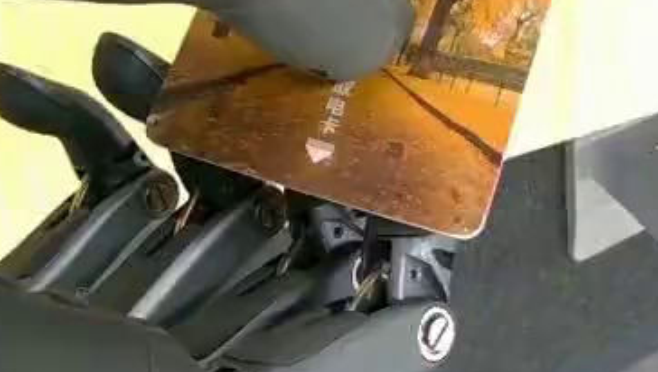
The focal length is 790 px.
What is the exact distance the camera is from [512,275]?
1488 mm

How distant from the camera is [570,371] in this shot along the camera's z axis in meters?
1.683

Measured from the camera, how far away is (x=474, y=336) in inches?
58.83

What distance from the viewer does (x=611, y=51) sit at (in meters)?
0.434

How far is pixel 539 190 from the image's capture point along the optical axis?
1449 mm

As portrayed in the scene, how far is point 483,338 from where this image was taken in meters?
1.508

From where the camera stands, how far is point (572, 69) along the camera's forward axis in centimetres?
42.2
